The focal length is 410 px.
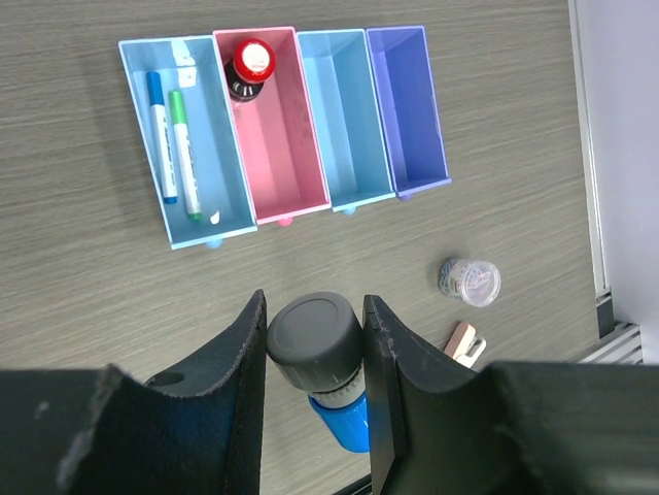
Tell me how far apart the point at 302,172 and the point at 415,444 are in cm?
38.1

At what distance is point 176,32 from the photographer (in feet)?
1.28

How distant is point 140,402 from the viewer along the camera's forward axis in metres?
0.04

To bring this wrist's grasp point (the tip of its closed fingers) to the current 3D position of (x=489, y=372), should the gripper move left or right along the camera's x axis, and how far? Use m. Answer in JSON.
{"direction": "right", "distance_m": 0.020}

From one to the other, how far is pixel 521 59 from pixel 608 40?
210mm

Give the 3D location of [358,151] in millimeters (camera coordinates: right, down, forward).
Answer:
(32, -111, 458)

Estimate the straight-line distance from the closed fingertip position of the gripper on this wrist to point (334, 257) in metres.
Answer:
0.33

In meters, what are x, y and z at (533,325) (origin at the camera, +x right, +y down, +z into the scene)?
(0.323, 0.120, 0.639)

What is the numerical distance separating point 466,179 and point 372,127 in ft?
0.66

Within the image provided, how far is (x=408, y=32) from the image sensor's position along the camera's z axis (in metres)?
0.42

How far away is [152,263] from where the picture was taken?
0.40 m

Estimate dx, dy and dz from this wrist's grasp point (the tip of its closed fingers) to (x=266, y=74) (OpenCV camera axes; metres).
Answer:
(-0.053, -0.171, 0.203)

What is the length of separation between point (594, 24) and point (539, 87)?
0.20 metres

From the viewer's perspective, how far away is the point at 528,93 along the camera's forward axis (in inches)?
23.22

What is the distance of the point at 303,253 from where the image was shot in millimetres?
464

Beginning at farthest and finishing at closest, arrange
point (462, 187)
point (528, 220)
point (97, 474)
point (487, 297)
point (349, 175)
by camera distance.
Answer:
point (528, 220) > point (462, 187) > point (487, 297) > point (349, 175) > point (97, 474)

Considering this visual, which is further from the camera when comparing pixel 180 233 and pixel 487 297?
pixel 487 297

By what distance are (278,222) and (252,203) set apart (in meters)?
0.06

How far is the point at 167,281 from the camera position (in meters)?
0.41

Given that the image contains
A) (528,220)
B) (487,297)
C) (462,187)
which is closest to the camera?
(487,297)

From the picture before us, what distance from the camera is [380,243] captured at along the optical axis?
0.51 m

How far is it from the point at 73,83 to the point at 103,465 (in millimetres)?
419

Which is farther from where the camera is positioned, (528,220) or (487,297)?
(528,220)

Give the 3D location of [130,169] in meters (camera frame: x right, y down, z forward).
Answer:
(-0.191, -0.076, 0.383)

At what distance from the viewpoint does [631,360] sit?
30.04 inches

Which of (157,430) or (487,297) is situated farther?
(487,297)

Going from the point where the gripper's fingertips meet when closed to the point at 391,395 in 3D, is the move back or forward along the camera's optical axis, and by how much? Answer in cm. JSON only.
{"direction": "back", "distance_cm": 6.7}
